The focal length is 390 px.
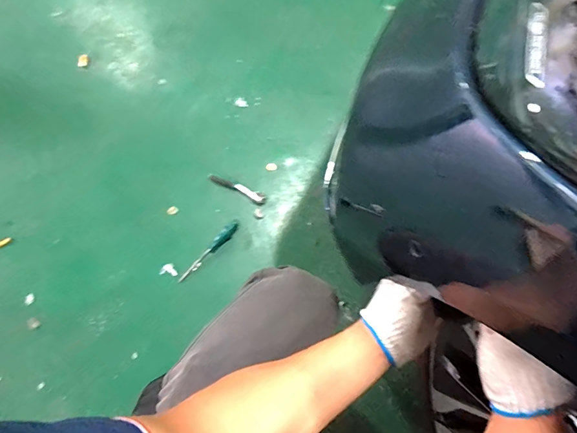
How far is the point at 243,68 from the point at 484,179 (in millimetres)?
711

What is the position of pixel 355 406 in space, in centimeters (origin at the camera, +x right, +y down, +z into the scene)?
(14.0, 40.4, 83.2)

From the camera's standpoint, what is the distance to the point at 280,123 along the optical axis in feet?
3.169

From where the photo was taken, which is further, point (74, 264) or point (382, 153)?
point (74, 264)

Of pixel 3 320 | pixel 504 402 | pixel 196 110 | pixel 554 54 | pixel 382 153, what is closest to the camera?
pixel 554 54

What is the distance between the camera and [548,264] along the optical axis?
491 millimetres

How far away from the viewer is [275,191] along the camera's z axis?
0.917 m

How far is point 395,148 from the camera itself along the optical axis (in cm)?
56.8

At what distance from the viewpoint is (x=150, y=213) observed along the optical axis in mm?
895

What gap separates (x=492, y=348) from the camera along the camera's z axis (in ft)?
1.200

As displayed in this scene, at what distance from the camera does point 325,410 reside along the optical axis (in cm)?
43.2

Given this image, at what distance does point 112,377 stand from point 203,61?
2.606 feet

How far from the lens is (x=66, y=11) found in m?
0.997

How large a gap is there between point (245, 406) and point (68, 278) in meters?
0.622

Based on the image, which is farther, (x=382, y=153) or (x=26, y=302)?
(x=26, y=302)

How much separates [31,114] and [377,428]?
1.133 metres

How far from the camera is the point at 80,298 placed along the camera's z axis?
822 millimetres

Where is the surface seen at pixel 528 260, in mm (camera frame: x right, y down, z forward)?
(306, 57, 514)

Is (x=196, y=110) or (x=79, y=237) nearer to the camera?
(x=79, y=237)

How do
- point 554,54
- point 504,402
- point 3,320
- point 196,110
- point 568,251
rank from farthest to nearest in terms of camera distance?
point 196,110
point 3,320
point 568,251
point 504,402
point 554,54

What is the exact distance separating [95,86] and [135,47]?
145 mm

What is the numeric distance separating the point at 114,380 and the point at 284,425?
0.538m

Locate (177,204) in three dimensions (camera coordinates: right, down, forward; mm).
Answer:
(-264, -28, 901)
